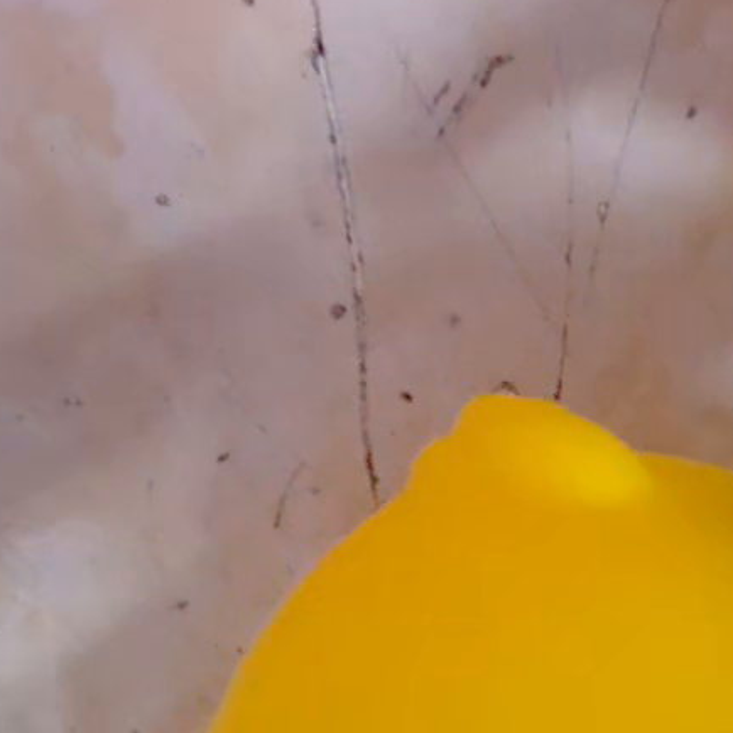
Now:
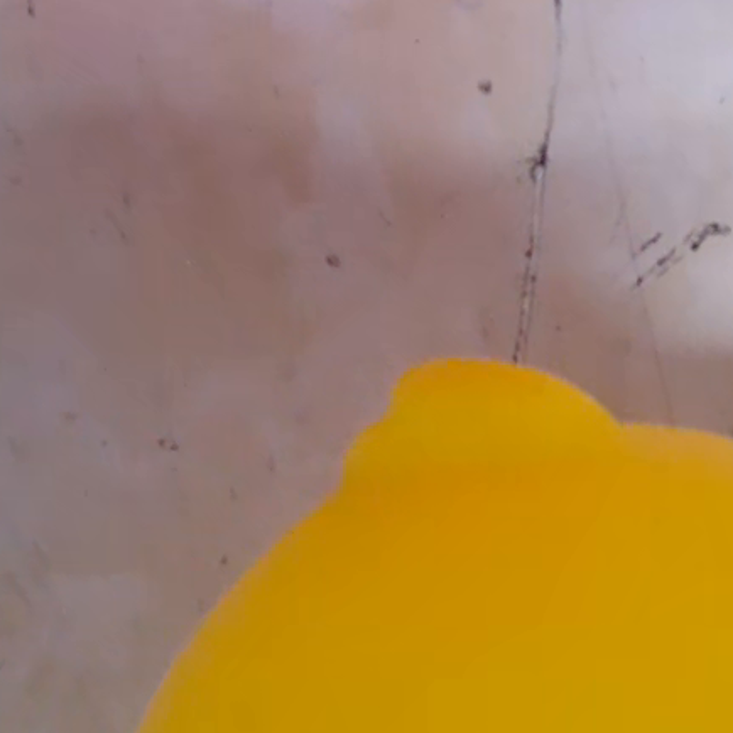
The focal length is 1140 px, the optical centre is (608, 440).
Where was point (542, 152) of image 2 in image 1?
[318, 42]
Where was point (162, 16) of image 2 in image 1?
out of view
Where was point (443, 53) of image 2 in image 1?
out of view
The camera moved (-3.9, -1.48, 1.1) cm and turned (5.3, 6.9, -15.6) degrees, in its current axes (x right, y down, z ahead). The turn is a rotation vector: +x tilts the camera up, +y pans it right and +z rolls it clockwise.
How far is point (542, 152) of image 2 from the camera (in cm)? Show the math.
In image 1: (318, 42)
Lens distortion: small, but non-square pixels can throw off triangulation
Estimated depth ~ 15.5 cm
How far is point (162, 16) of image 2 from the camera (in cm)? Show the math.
In image 1: out of view, so can't triangulate
Estimated depth ~ 14.3 cm
